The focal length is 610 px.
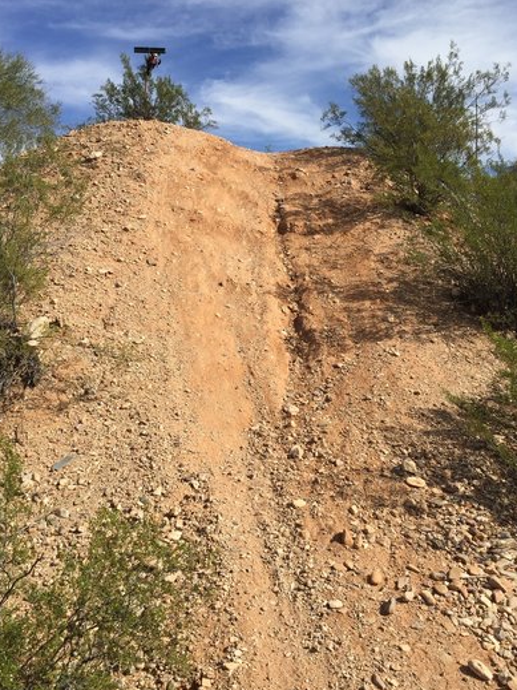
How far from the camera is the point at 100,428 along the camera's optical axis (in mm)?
6011

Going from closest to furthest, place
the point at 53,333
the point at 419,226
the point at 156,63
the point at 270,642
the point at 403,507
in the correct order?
the point at 270,642, the point at 403,507, the point at 53,333, the point at 419,226, the point at 156,63

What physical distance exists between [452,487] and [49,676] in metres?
3.58

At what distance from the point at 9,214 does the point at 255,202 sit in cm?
430

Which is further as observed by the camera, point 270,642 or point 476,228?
point 476,228

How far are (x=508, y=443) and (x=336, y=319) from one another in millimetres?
2906

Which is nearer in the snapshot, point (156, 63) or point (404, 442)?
point (404, 442)

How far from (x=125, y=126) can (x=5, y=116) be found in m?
3.23

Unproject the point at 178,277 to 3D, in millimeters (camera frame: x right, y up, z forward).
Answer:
(-1080, 918, 8314)

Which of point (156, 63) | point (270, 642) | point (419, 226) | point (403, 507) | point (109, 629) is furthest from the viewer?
point (156, 63)

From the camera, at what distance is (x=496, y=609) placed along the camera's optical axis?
4.21m

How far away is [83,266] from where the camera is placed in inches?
315

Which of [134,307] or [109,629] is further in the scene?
[134,307]

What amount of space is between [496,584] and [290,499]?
1.86m

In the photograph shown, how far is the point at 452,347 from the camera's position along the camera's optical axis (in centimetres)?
723

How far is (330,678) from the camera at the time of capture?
153 inches

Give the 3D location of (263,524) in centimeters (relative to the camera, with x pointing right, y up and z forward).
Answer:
(5, -155, 525)

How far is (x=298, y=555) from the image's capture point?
4.90 meters

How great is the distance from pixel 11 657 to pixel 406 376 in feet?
15.9

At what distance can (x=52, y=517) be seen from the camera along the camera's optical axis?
201 inches

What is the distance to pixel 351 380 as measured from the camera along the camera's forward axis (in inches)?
268

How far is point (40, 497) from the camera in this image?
5.27m

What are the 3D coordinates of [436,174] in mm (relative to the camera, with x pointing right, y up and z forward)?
(2667, 2546, 9143)
